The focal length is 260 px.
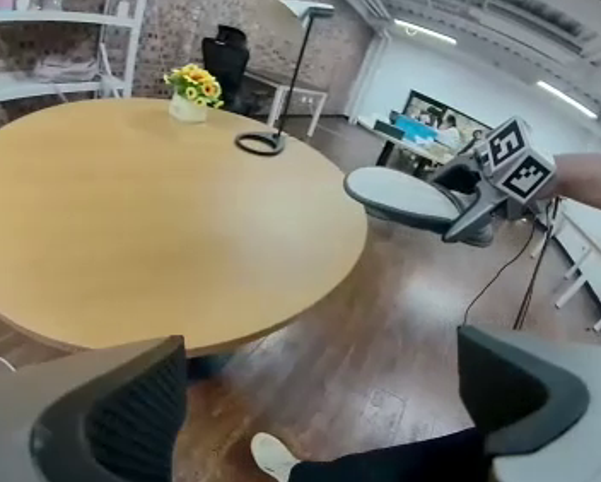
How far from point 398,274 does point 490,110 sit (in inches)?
208.03

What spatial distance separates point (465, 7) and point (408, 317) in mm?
4581

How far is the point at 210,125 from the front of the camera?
0.799m

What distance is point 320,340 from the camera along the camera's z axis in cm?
120.3

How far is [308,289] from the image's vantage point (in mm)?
395

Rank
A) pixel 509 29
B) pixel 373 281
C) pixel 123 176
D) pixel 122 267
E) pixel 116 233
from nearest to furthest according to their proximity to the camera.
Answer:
pixel 122 267 < pixel 116 233 < pixel 123 176 < pixel 373 281 < pixel 509 29

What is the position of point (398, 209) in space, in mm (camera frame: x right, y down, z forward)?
(127, -39, 316)

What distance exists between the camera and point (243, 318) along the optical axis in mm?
326

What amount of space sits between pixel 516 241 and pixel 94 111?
5065 mm

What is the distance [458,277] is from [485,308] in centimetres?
35.4

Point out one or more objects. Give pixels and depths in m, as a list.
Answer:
- slipper (396,197): 0.332 m

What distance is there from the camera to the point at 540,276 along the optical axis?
2.687 metres

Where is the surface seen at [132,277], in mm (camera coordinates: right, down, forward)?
(-222, 53, 312)

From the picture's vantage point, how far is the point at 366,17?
4.324 m

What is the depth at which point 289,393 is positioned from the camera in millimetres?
967

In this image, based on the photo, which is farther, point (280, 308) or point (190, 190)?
point (190, 190)

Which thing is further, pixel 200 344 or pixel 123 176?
pixel 123 176

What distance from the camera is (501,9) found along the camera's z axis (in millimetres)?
2208
